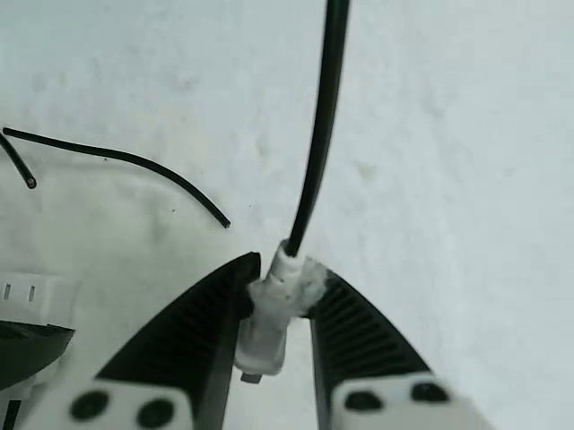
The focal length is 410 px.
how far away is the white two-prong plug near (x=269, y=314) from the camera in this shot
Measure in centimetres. approximately 12.0 centimetres
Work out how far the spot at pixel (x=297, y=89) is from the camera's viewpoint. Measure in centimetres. approximately 22.9 centimetres
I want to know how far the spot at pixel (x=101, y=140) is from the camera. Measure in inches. approximately 9.0 inches
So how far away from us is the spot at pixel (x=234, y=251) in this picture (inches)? approximately 8.2 inches
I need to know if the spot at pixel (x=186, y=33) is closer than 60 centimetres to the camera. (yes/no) yes
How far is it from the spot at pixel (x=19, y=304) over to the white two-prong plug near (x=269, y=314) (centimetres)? approximately 15.2 centimetres
